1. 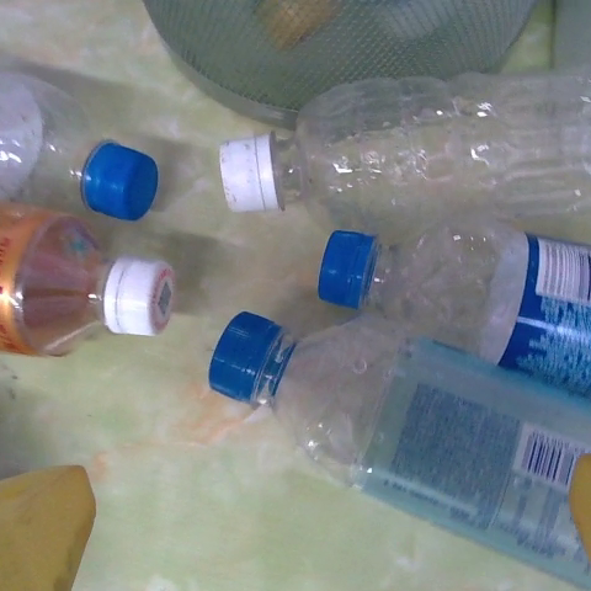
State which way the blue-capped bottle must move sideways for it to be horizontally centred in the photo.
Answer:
left
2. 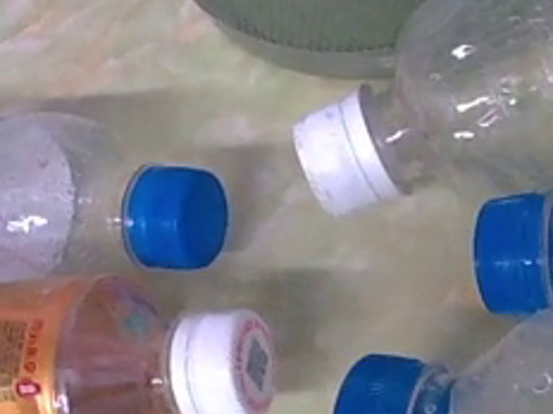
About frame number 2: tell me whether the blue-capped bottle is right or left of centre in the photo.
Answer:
left
